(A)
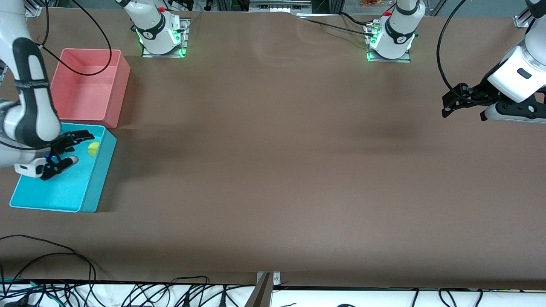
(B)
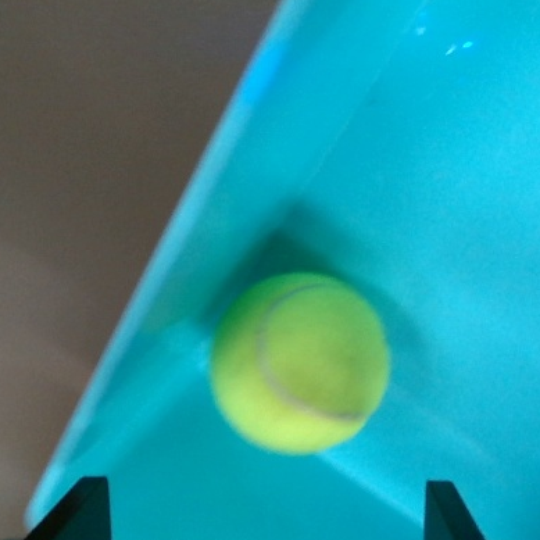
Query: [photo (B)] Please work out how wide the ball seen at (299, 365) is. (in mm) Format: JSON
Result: {"value_mm": 67}
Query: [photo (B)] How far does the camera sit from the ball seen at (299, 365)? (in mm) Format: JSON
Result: {"value_mm": 183}
